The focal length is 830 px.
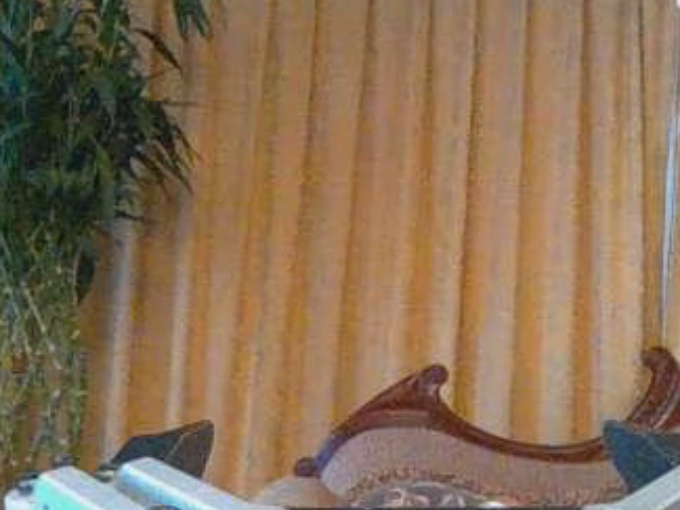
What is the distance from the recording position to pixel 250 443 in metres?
2.65

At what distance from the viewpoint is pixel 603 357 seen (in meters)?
2.51

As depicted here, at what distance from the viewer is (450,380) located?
2.54 metres

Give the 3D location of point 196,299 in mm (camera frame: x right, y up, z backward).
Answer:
(-460, -141, -2678)

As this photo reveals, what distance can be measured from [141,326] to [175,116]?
68.9 cm

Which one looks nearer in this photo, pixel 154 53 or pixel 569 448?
pixel 569 448

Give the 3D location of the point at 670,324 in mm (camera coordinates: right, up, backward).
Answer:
(1014, -212, -2492)

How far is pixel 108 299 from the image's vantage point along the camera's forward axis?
2.69 meters

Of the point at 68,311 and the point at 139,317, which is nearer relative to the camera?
the point at 68,311

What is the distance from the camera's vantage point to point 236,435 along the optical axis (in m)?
2.65

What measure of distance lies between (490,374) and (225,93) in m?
1.25

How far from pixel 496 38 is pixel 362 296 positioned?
3.069ft

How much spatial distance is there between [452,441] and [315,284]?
806 millimetres

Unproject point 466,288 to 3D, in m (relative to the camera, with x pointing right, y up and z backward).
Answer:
(0.403, -0.106, -2.602)

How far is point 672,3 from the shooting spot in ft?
8.45

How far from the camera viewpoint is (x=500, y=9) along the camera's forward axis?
8.650 feet

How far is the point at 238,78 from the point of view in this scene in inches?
107.08

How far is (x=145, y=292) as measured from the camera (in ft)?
8.85

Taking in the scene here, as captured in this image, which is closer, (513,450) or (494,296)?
(513,450)

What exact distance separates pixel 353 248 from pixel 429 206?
0.28m

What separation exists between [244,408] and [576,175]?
4.222 feet
